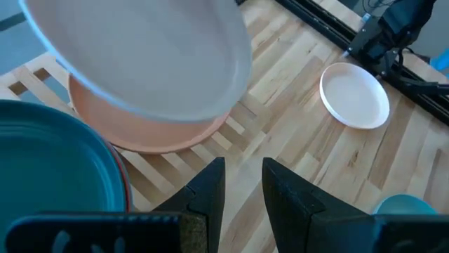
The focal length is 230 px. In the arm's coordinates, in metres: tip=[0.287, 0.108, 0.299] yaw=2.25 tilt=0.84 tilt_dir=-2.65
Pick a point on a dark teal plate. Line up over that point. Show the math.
Dark teal plate: pixel (48, 175)
Spot straight below the gripper: (196, 222)
Error right in the image ~ -0.138 m
Error up in the image ~ 0.018 m
Image right, in the arm's axes = (cos(yaw), sin(yaw)) = (cos(2.25), sin(2.25)) = (-0.628, 0.778)
Image up, in the arm's axes = (-sin(yaw), cos(yaw)) = (-0.778, -0.628)
Move = error right * image right + error up * image up = -0.138 * (-0.628, 0.778) + 0.018 * (-0.778, -0.628) = (0.073, -0.119) m
New position = tip + move = (0.287, 0.108) + (0.073, -0.119) = (0.360, -0.011) m
Distance to move = sqrt(0.073**2 + (-0.119)**2) = 0.140 m
Lined up before the move (within 0.02 m)? 0.140 >= 0.02, so no
